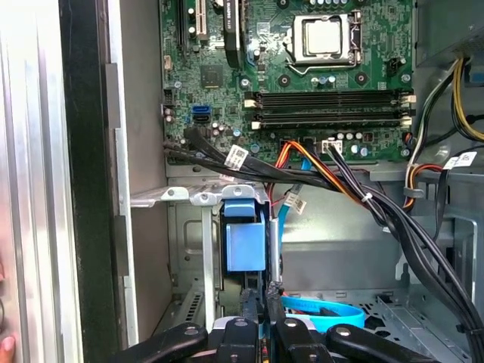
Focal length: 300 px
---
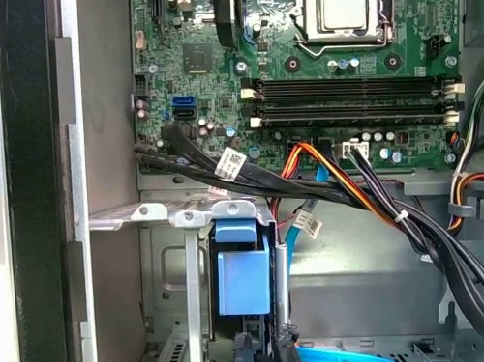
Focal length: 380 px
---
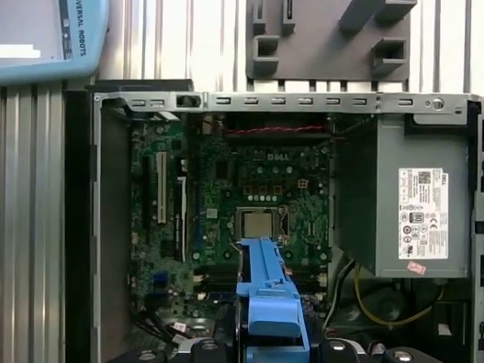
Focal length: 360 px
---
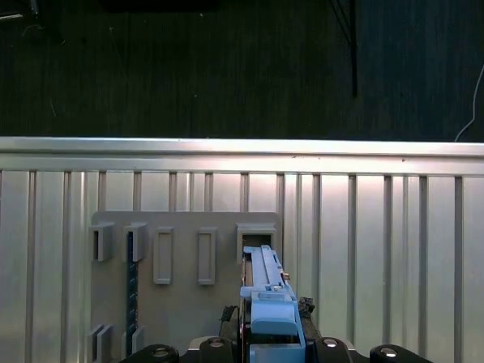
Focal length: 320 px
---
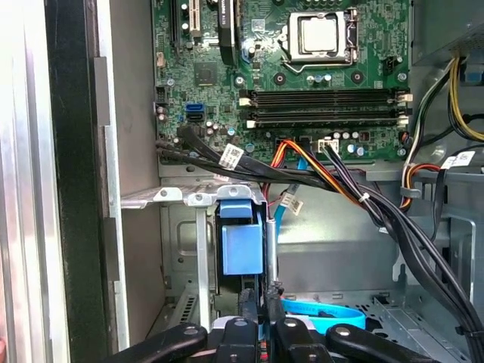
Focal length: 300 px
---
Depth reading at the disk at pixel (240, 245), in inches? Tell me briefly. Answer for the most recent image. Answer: About 6.2 inches from the camera.
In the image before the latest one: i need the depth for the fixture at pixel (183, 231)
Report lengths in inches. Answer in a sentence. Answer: I'd estimate 13.5 inches.
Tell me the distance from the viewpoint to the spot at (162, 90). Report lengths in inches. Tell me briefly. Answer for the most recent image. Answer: 11.2 inches or so.
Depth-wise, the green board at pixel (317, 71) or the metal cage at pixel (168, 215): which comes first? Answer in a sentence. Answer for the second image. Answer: The nearer one is the metal cage.
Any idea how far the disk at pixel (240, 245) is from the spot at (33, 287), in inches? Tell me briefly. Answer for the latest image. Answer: Just about 11.6 inches.
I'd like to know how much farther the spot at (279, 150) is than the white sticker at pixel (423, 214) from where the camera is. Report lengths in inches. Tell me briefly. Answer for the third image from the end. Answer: Something like 5.5 inches.
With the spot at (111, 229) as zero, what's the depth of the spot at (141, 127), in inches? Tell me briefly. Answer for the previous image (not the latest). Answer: Around 32.9 inches deeper.
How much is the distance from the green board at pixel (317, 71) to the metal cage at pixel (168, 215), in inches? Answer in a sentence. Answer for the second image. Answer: They're about 7.4 inches apart.
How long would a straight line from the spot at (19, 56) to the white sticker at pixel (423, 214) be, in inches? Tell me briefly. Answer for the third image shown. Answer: Straight line: 18.8 inches.
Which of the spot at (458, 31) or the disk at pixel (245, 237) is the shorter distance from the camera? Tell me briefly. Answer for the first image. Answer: The disk at pixel (245, 237), I think.
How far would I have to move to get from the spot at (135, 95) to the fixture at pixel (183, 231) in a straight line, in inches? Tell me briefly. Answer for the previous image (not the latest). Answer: ~38.3 inches
